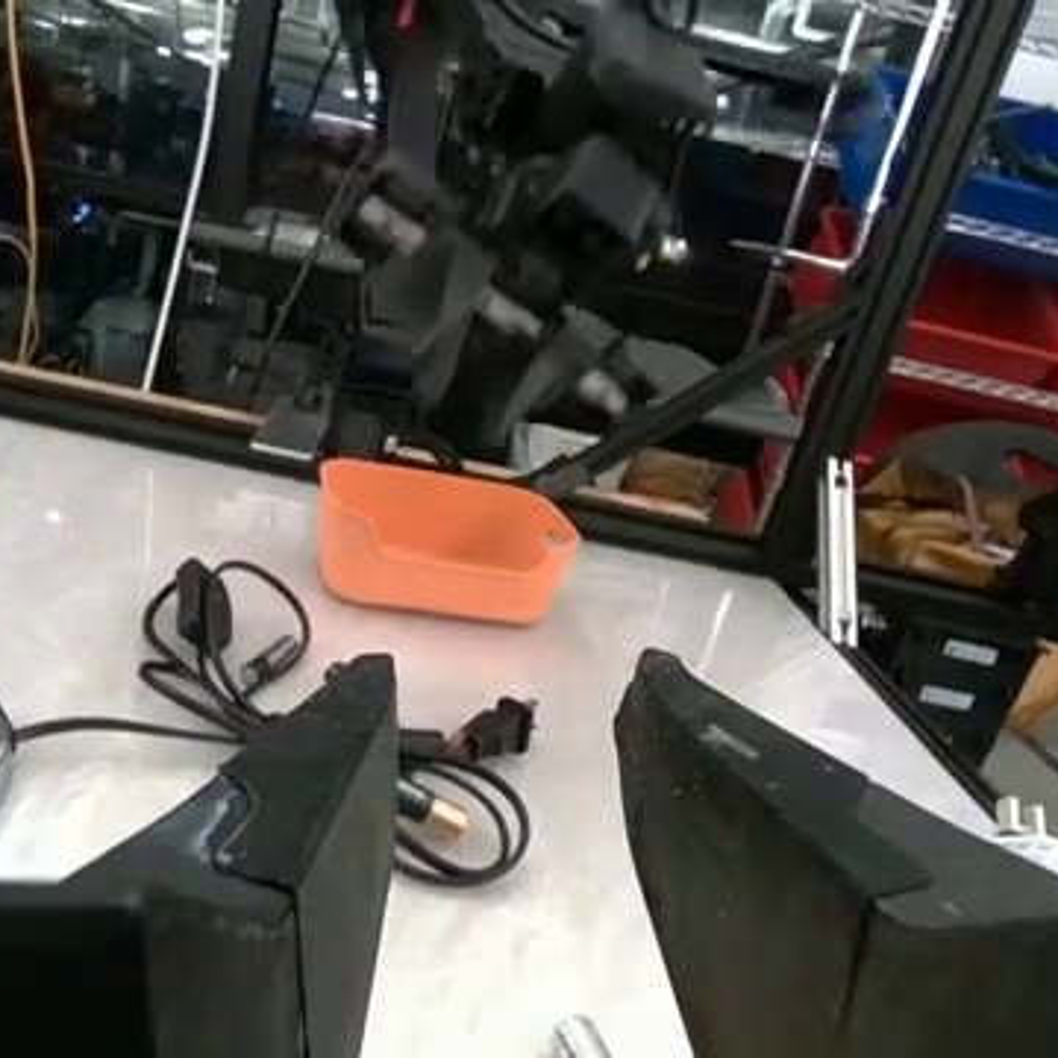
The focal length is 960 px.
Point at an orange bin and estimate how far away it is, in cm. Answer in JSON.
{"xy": [418, 518], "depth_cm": 64.8}
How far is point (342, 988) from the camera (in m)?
0.07
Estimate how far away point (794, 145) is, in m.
2.59
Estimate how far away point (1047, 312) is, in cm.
215.6
